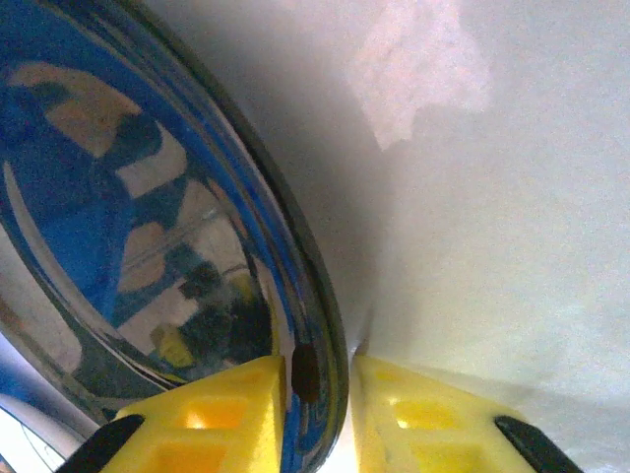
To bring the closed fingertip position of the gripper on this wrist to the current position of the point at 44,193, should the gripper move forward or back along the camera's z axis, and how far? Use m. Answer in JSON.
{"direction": "forward", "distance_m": 0.023}

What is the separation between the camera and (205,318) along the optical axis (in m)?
0.108

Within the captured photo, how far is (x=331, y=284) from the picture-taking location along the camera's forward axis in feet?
0.265

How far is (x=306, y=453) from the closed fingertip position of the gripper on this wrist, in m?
0.023

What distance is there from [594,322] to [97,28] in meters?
0.104

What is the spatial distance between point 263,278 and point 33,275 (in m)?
0.110

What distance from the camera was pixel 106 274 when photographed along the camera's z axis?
0.123 m

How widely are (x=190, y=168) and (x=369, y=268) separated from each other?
0.143 ft

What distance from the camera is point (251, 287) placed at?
0.092 m

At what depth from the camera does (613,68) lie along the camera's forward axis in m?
0.045

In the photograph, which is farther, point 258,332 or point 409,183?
point 258,332

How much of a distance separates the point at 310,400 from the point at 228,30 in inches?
3.14

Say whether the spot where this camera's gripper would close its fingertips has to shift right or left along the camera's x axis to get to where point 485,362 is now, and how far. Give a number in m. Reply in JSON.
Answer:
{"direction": "right", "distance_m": 0.032}

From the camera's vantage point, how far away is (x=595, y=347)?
0.207ft

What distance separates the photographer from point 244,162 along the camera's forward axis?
0.073 metres

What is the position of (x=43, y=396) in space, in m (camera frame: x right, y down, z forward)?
(-0.144, 0.086, 0.205)

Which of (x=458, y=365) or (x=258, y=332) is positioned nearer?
(x=458, y=365)

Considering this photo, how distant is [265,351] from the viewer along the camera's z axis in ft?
0.330

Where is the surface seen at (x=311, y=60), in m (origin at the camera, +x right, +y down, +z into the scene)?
(0.000, -0.028, 0.061)

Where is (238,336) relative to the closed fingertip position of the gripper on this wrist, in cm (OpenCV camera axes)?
(-2.1, -0.7, 0.9)

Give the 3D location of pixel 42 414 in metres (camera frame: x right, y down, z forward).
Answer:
(-0.150, 0.099, 0.213)

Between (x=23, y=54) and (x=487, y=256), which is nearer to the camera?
(x=487, y=256)

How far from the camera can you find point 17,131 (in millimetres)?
108

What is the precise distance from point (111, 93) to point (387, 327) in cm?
7.8

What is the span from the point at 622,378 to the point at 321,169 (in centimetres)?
6.1
